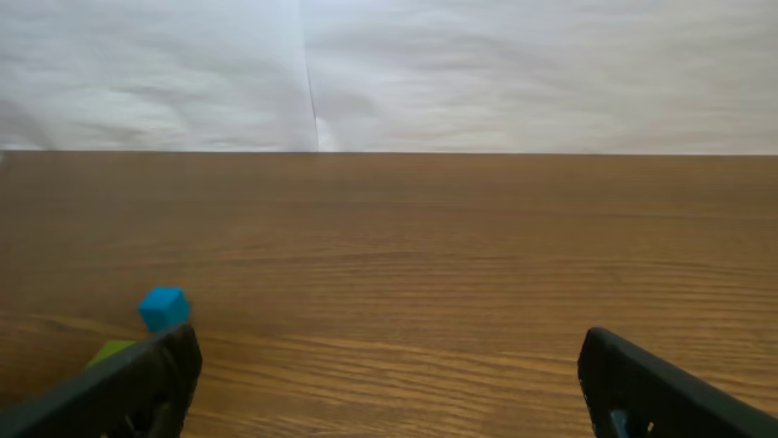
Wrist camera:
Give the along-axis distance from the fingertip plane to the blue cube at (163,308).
18.0cm

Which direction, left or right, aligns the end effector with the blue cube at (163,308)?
Left

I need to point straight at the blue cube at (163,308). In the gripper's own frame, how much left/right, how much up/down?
Left: 19.0cm; down: 14.5cm

